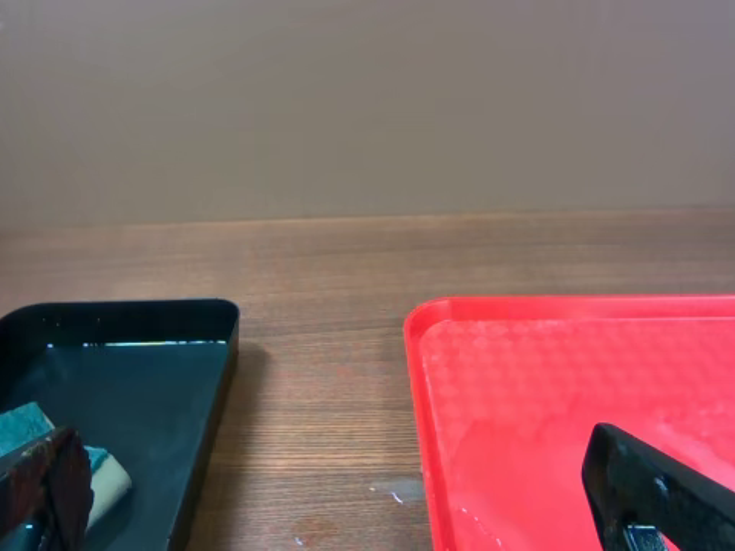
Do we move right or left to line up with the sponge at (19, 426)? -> left
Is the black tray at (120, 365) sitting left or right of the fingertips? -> left
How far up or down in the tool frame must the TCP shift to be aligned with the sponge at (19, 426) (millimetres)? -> down: 134
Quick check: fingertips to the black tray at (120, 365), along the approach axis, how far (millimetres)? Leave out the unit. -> 241
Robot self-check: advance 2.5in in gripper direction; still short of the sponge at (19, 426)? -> Yes.
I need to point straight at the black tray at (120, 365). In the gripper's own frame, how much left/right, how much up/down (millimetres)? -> left: 167, then down: 155
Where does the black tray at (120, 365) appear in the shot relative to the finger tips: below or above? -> Above.
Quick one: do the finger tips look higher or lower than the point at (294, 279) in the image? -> Lower.
